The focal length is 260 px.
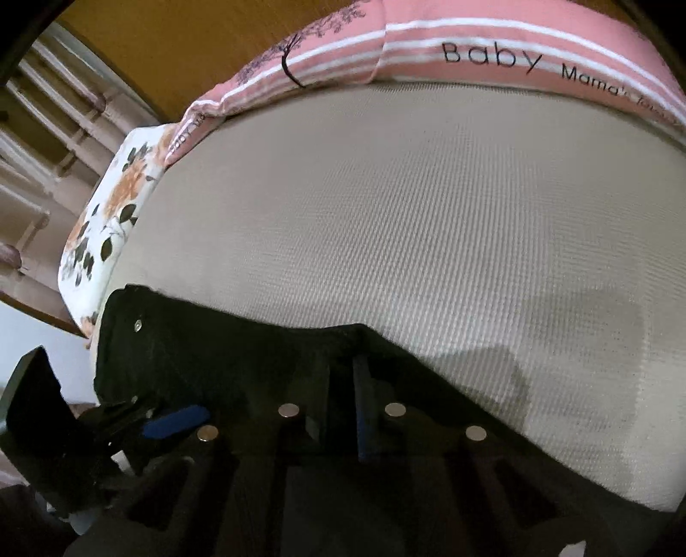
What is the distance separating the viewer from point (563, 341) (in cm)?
9.6

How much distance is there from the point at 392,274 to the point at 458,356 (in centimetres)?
5.9

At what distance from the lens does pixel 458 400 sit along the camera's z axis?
0.337 feet

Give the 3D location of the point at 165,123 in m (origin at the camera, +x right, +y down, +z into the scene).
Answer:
(-0.701, -0.672, 0.717)

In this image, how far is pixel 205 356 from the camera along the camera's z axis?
15.9 centimetres

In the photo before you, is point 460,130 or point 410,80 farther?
point 410,80

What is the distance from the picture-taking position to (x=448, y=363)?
0.119 metres

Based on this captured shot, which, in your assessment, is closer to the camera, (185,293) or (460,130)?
(460,130)

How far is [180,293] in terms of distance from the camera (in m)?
0.244

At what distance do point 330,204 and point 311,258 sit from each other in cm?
4.5

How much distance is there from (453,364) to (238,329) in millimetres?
133

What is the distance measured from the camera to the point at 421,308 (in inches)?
5.32

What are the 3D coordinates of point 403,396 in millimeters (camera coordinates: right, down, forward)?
(27, 45, 108)

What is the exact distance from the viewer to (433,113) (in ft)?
0.602

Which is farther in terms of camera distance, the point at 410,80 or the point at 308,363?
the point at 410,80

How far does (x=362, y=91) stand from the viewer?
23.9cm

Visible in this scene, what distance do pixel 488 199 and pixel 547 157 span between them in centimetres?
6.9
